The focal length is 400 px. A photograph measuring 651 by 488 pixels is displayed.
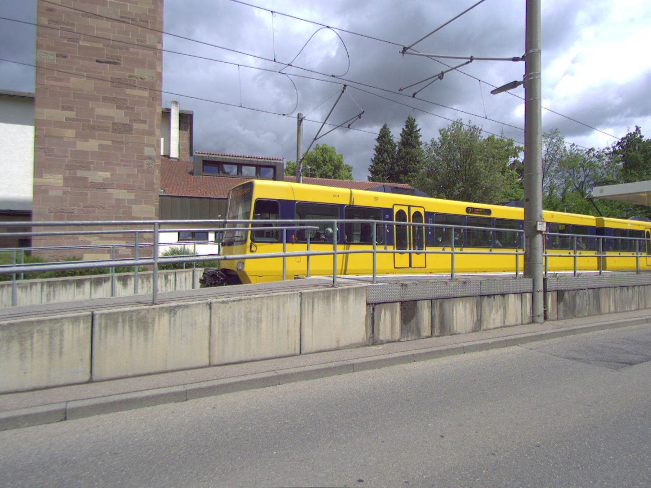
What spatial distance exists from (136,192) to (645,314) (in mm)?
19505

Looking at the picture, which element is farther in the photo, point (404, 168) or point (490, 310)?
point (404, 168)

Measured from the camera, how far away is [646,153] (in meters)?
38.5

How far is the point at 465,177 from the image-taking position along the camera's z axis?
28.1 m

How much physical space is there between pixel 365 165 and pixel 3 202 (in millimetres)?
35858

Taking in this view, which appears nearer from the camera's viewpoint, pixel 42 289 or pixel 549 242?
pixel 42 289

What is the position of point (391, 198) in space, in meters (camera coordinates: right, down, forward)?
(2.18, -1.47, 13.40)

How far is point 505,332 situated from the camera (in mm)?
6899

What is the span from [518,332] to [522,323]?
930 mm

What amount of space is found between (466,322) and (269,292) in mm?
3682

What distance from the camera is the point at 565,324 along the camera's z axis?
25.3 ft

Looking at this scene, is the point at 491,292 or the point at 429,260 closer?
the point at 491,292

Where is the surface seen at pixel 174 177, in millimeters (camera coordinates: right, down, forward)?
(-10320, -4367, 27164)

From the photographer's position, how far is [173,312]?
4.41m

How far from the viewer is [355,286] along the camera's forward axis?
571 cm

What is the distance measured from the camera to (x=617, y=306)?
387 inches

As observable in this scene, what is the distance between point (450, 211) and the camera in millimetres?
14759

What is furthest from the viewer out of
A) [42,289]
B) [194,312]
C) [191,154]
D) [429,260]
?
[191,154]

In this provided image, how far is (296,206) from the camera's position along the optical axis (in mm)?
14143

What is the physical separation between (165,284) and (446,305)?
30.8 ft

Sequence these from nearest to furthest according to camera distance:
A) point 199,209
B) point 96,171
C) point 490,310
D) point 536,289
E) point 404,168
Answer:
1. point 490,310
2. point 536,289
3. point 96,171
4. point 199,209
5. point 404,168

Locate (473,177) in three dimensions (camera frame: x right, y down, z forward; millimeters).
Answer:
(9877, -4261, 26934)

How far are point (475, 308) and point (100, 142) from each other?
18414mm
